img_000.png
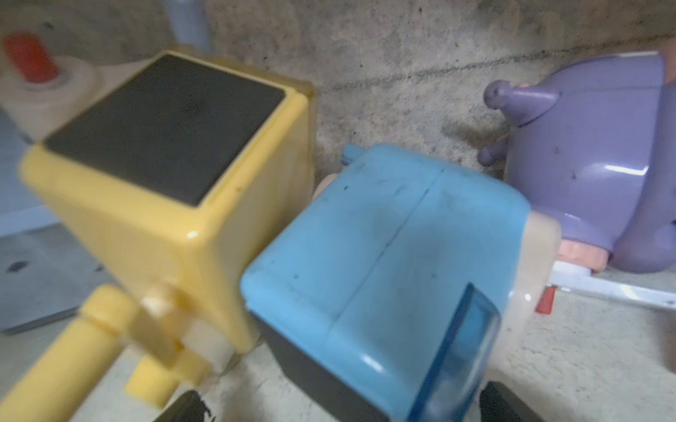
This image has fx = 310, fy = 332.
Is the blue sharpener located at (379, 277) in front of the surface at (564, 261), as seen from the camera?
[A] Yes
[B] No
A
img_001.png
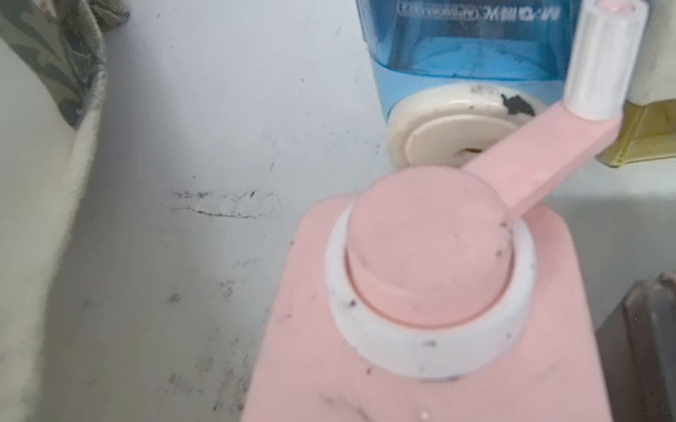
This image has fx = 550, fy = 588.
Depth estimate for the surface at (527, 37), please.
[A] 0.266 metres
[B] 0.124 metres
B
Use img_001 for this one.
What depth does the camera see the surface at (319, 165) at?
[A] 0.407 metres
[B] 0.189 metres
B
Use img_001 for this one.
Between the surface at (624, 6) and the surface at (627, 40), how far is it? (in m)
0.006 metres
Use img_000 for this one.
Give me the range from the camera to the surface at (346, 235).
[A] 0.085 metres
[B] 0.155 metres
A
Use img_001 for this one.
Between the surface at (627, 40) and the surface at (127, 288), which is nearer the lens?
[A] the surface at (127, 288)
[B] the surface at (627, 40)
B
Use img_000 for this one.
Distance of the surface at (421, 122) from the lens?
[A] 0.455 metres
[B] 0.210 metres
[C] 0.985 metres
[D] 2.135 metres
B
